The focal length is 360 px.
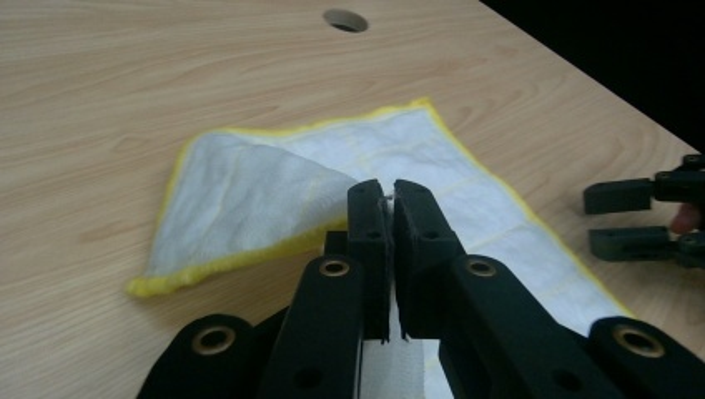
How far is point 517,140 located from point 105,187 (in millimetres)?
312

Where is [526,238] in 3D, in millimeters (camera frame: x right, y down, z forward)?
(120, 27, 245)

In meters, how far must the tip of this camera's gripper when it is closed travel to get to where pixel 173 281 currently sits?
0.11

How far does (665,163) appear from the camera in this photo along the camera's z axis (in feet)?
1.15

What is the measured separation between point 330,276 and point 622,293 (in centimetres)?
25.2

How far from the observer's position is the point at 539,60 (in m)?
0.43

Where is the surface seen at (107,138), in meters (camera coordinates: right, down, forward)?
(-0.149, -0.037, 0.218)

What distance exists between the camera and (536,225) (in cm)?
25.6

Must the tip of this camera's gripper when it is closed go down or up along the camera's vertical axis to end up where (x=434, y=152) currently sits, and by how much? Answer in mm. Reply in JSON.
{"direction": "up", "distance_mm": 43}

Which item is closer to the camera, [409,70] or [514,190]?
[514,190]

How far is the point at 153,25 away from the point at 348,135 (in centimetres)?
19.6

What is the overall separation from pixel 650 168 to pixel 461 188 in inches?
8.77

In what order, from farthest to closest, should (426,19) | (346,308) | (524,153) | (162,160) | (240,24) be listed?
(426,19) → (240,24) → (524,153) → (162,160) → (346,308)

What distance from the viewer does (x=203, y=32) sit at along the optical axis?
1.022ft

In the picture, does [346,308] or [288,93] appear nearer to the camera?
[346,308]

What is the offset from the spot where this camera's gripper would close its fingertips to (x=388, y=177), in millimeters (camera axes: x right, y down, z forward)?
(15, -22, 134)

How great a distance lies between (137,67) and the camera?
10.39 inches

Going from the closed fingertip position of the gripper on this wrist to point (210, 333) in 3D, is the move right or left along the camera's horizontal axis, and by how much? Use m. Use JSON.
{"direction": "left", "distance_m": 0.034}

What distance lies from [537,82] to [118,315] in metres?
0.43

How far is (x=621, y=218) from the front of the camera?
28.3 centimetres

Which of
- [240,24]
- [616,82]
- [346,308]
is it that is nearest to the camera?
[346,308]

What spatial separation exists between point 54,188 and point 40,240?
0.03 metres

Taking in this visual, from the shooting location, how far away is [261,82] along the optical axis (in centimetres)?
28.7

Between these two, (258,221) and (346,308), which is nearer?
(346,308)

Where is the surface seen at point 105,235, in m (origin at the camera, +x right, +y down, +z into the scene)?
(-0.124, 0.018, 0.181)

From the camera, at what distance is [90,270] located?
16.9 centimetres

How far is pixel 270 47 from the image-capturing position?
0.32m
